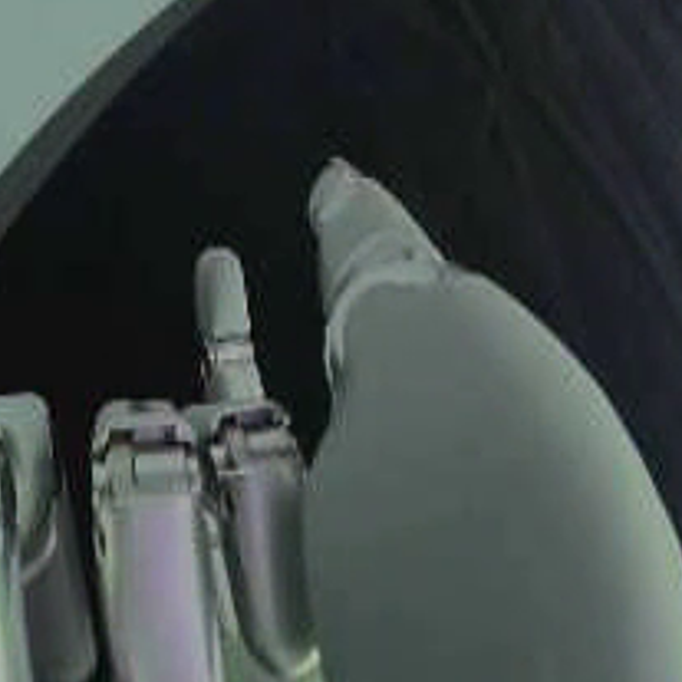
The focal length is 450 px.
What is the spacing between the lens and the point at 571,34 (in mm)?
982

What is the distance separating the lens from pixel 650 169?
970mm

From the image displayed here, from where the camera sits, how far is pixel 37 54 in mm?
170

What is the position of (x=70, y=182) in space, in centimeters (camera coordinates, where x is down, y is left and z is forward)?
(-8.8, 18.5, 26.4)

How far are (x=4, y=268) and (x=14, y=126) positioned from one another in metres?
0.089

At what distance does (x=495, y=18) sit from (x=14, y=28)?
1.021m

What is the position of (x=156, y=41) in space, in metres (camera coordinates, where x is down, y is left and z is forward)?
(-0.180, 0.137, 0.286)

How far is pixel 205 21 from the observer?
1.082 feet

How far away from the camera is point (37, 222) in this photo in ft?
0.823

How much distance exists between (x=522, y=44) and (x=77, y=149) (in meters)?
0.988

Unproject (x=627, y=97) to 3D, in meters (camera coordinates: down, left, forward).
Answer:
(-0.542, -0.785, 1.000)

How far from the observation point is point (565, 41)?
965 mm

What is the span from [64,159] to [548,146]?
2.973ft

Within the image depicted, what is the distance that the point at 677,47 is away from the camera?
3.896ft

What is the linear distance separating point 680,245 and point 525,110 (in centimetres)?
54.7

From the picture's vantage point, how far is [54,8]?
0.162 m

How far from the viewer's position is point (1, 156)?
18.6cm

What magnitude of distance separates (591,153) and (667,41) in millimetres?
794
